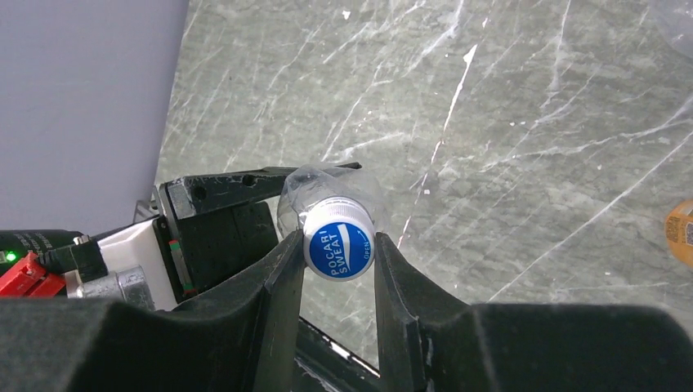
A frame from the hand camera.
If I slice the image with a vertical cut through the gripper, which piece, left or right, would not contain the orange bottle at <677, 233>?
a. right
b. left

b

When shrinking the frame from the left edge only, which survives the crop longest, the orange bottle at <677, 233> or the white cap at <337, 228>?
a. the orange bottle
b. the white cap

a

